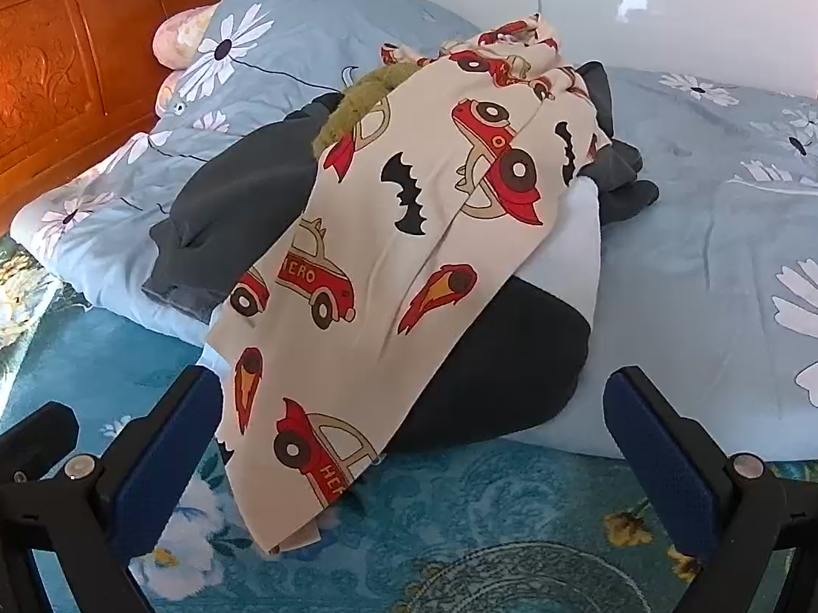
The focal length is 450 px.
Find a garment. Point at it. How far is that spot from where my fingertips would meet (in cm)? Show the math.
Where the fingertips would meet: pixel (413, 364), depth: about 12.9 cm
Garment: pixel (447, 186), depth: about 25.7 cm
Forward = object depth - fingertip depth = 25.7 - 12.9 = 12.8 cm
Right of the fingertips: about 2.0 cm
Down from the fingertips: about -6.7 cm
Straight-line distance = sqrt(forward^2 + right^2 + down^2) = sqrt(12.8^2 + 2.0^2 + (-6.7)^2) = 14.6 cm
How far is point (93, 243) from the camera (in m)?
0.456
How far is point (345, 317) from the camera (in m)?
0.249
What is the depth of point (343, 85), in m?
0.791
